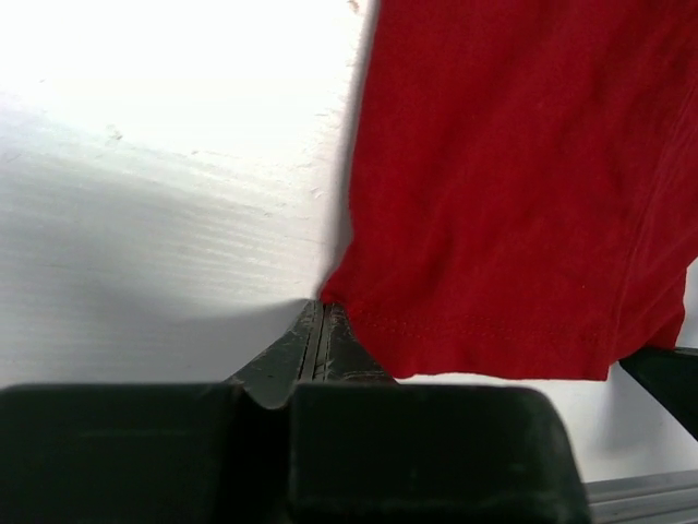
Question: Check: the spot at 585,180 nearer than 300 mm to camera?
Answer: Yes.

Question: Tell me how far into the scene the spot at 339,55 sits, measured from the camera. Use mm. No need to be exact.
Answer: 132 mm.

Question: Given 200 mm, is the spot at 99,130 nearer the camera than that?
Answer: Yes.

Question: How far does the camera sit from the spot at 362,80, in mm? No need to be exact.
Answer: 138 mm.

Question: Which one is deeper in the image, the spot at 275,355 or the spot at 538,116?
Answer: The spot at 538,116.

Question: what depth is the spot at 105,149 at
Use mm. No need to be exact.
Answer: 114 mm.

